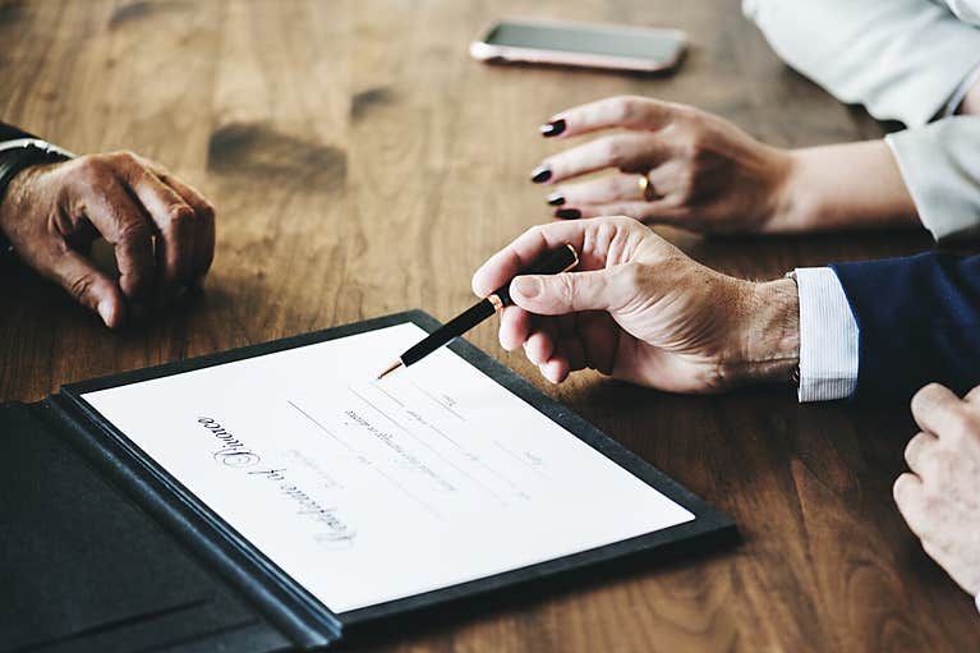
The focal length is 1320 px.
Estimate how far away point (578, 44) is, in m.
1.720
